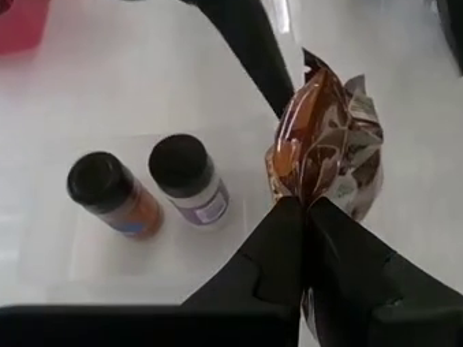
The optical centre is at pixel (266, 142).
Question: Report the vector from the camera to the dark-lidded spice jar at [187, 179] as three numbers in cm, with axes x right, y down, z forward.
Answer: -5.6, 2.7, 32.0

